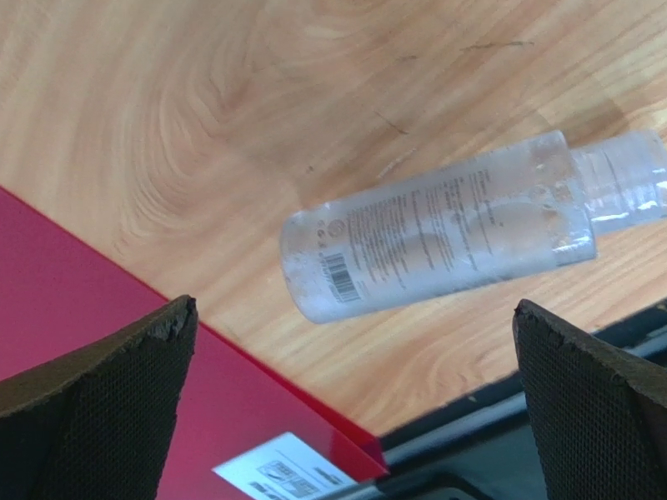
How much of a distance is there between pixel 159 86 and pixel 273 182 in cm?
5.0

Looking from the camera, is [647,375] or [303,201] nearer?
[647,375]

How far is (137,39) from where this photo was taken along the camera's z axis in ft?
0.552

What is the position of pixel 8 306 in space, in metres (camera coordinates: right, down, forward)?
(-0.156, 0.027, 0.265)

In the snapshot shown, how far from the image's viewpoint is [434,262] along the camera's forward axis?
160 mm

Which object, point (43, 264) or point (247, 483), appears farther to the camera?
point (247, 483)

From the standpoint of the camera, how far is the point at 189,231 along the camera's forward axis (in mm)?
218

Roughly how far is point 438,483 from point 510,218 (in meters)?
0.218

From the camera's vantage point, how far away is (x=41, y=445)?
79 millimetres

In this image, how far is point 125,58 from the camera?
6.81 inches

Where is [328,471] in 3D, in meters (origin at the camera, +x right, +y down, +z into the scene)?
(-0.002, 0.128, 0.313)

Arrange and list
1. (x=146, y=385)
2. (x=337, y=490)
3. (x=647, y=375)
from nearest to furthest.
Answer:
(x=647, y=375)
(x=146, y=385)
(x=337, y=490)

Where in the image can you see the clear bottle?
(468, 225)

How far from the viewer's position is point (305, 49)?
6.42 inches

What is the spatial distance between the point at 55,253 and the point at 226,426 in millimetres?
133

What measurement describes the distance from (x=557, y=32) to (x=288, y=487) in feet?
0.963

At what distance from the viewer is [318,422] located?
0.290 m

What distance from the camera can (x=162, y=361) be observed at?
0.413ft
